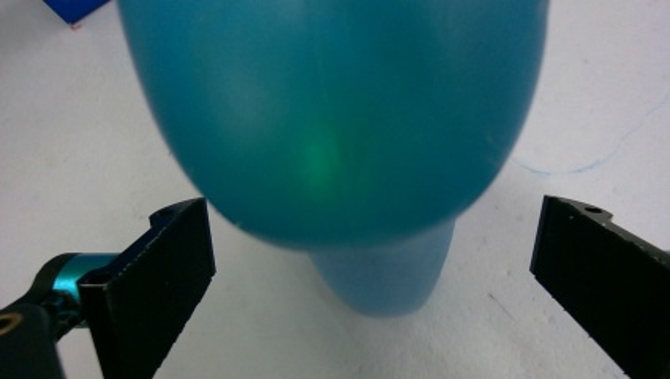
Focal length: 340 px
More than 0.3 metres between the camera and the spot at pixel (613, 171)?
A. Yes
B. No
B
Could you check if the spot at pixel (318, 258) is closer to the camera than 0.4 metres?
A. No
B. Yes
B
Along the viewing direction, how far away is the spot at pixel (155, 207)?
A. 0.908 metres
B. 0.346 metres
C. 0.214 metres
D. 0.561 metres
C
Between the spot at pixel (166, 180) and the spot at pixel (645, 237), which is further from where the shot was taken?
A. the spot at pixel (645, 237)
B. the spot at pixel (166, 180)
B
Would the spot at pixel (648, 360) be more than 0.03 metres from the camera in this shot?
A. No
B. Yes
B
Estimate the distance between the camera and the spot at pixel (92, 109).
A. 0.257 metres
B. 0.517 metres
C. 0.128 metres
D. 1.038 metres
A
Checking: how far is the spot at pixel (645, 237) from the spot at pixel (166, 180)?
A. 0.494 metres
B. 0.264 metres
B
